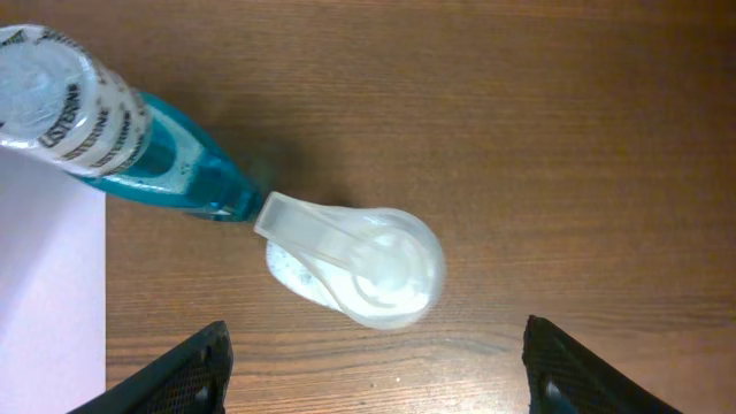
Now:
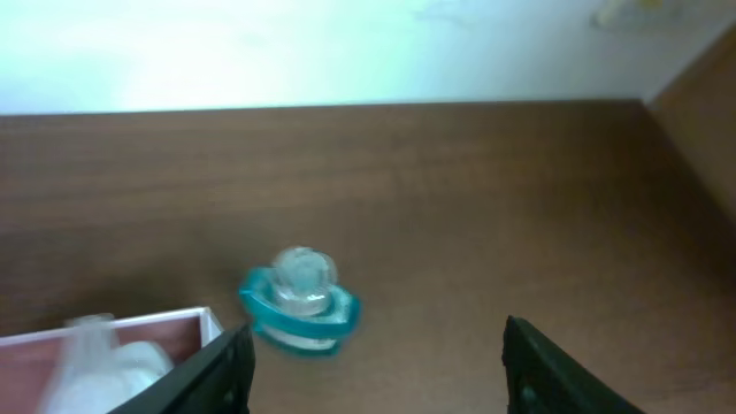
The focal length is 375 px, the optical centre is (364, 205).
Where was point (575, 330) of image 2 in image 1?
[583, 238]
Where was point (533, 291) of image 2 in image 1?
[544, 180]
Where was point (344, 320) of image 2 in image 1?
[184, 190]
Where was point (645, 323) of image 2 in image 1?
[679, 244]
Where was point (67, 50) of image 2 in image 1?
out of view
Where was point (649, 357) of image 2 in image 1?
[665, 284]
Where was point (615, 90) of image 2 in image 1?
out of view
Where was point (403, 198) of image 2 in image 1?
[394, 17]
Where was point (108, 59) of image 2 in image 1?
out of view
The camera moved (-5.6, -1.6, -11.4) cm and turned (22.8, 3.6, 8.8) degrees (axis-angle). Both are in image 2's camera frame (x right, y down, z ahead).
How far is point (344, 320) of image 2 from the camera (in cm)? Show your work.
Match in image 1: (184, 190)
Lens distortion: small
Without the rotation = (184, 190) rotated by (-22.8, -3.6, -8.8) degrees = (149, 381)
Parallax in x = 149 - 344 = -195 px
Pixels from centre = 149 - 364 = -215 px
Depth = (focal length * move right - pixels from centre * move ahead) / parallax = (375 * (-5.6) - (-215) * (-11.4)) / (-195) = (-2100 - 2451) / (-195) = -4551 / (-195) = 23.3 cm
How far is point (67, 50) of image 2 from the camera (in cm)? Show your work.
Match in image 1: out of view, so can't triangulate
Estimated depth ≈ 35.9 cm
